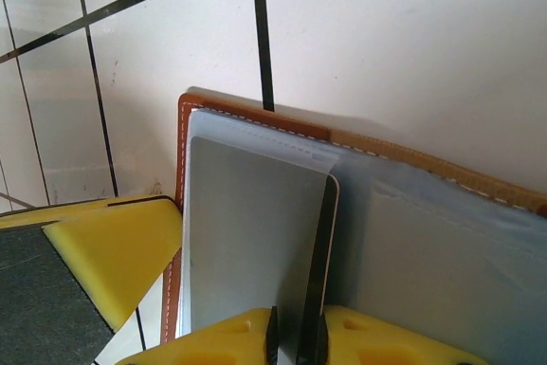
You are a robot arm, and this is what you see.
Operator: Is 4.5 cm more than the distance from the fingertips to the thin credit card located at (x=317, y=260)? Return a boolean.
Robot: true
